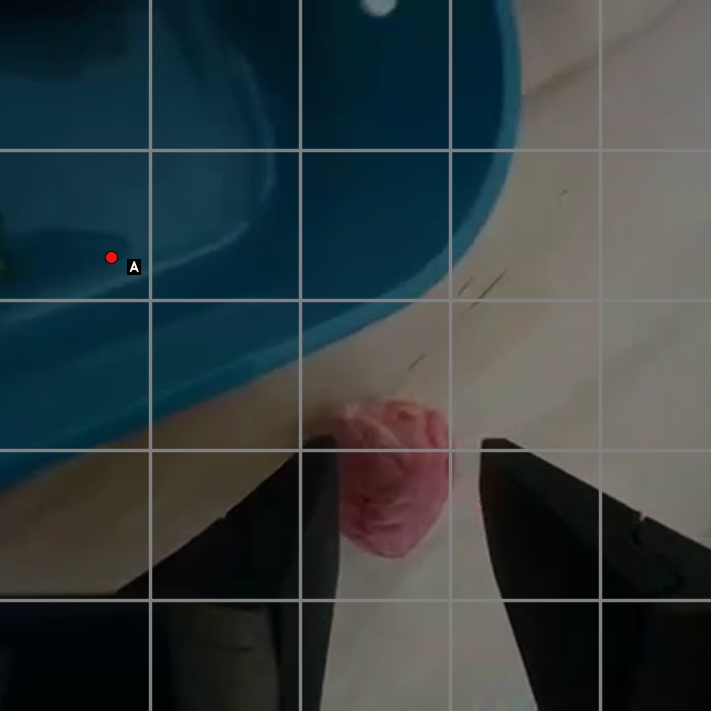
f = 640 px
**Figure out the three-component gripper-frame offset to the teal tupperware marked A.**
left 52 mm, up 34 mm, forward 14 mm

